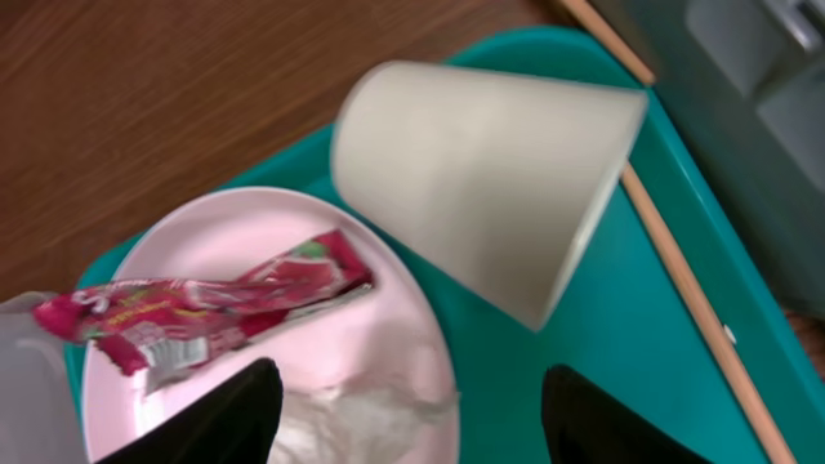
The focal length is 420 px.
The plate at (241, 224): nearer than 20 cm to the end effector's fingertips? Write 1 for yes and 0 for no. 1
